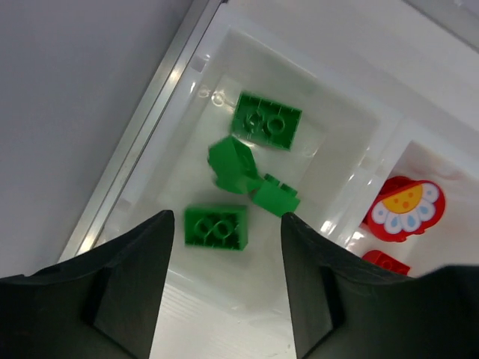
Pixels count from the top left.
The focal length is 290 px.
- In a horizontally mirrored copy of this shot, the red round lego located at <408, 206> sits on which side of the green brick located at <218, 226>, left or right?
- left
- Say the small red square plastic brick located at <376, 257> is blown leftward. Does it drift toward the edge or the middle of the image?
- the middle
- In a mirror-image copy of this photo, is the small red square plastic brick located at <376, 257> to the left or right of the green brick located at <218, 226>?
- left
